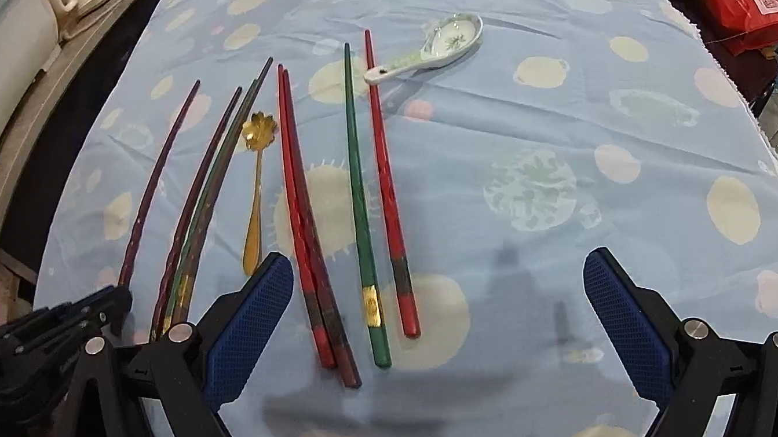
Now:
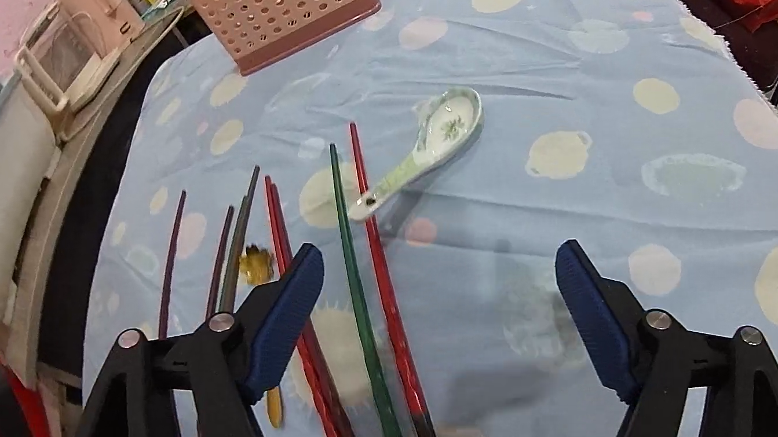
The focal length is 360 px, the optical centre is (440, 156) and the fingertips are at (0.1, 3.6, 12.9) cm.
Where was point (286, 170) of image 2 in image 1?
[299, 61]
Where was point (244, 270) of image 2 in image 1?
[246, 133]
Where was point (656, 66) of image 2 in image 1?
[632, 29]
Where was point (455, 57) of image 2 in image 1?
out of view
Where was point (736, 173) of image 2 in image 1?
[691, 114]
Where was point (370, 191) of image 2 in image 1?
[381, 66]
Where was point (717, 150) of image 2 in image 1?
[677, 96]
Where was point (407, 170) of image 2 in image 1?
[414, 59]
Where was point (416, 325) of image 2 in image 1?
[405, 182]
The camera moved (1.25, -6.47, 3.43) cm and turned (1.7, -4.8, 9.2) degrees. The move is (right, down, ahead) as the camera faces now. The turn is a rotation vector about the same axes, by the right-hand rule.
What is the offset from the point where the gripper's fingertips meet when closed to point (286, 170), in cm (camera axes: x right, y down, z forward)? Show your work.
Match in image 1: (299, 61)
Lens distortion: too large to triangulate
Estimated depth: about 25.8 cm
Right of the camera: about -11.8 cm
Down from the camera: about 1.1 cm
Offset = (right, down, depth) - fingertips = (-11.8, 1.1, 25.8) - (0.1, 3.6, 12.9) = (-11.9, -2.5, 12.9) cm
Is that point where the fingertips would close? no
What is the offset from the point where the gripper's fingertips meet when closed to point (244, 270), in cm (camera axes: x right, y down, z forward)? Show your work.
Match in image 1: (246, 133)
Lens distortion: too large to triangulate
Estimated depth: about 20.8 cm
Right of the camera: about -13.2 cm
Down from the camera: about 7.7 cm
Offset = (right, down, depth) - fingertips = (-13.2, 7.7, 20.8) - (0.1, 3.6, 12.9) = (-13.3, 4.1, 7.9) cm
Is that point where the fingertips would close? no
